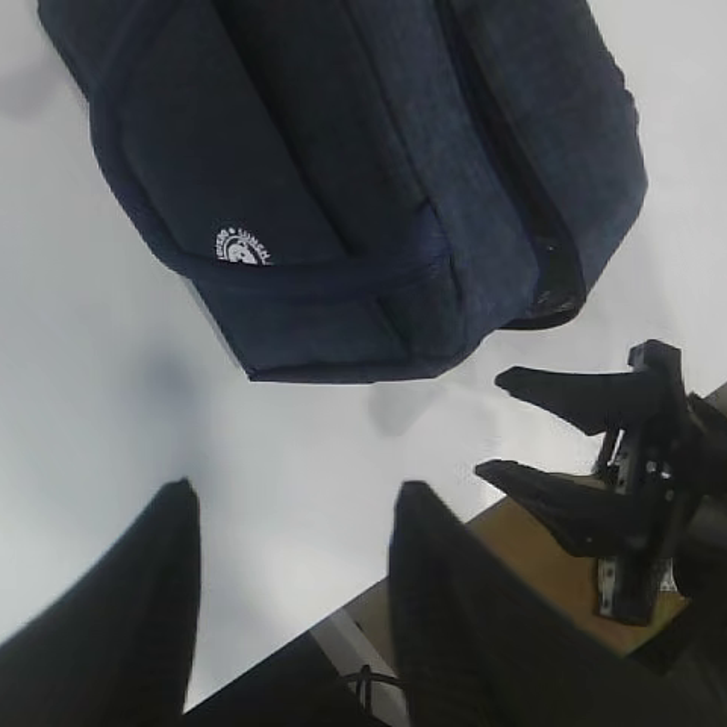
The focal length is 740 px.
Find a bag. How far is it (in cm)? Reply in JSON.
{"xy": [382, 182], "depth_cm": 24.9}
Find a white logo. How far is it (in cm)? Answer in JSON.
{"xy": [238, 246], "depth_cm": 29.6}
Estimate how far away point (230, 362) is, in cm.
41.3
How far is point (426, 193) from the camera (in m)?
0.248
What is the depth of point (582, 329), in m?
0.547
